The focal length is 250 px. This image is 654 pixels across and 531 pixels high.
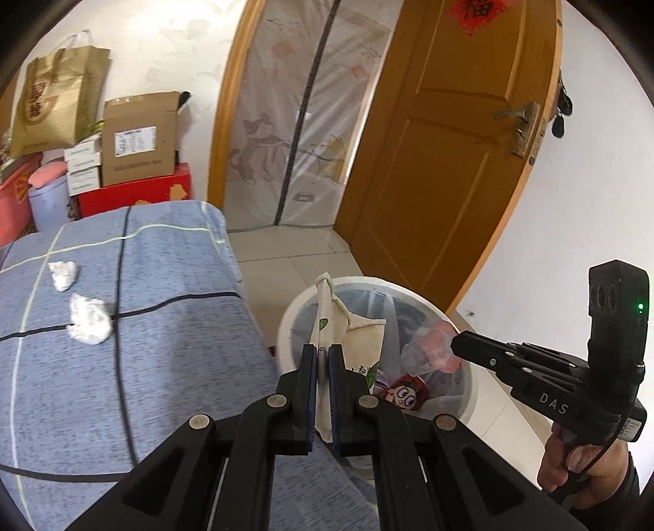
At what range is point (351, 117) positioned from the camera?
117.4 centimetres

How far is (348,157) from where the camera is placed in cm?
135.6

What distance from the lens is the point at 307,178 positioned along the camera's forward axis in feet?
4.383

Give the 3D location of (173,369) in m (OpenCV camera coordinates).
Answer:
(-0.128, 0.072, 0.179)

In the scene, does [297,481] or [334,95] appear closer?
[297,481]

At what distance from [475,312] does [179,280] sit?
3.886 ft

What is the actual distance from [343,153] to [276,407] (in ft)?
4.898

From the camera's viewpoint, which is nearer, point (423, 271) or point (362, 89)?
point (423, 271)

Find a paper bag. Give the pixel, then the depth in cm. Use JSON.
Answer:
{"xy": [364, 347], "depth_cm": 15.5}

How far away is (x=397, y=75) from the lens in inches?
35.82

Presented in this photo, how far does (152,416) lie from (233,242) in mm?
1220

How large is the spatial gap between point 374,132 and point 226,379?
1365mm

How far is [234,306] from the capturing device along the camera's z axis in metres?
0.258

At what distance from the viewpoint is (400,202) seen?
1.003 meters

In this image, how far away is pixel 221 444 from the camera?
0.203 ft

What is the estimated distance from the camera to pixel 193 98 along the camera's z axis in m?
0.591

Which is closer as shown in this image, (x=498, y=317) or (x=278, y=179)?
(x=498, y=317)

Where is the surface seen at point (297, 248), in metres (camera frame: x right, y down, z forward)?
(-0.144, -0.202, 1.362)
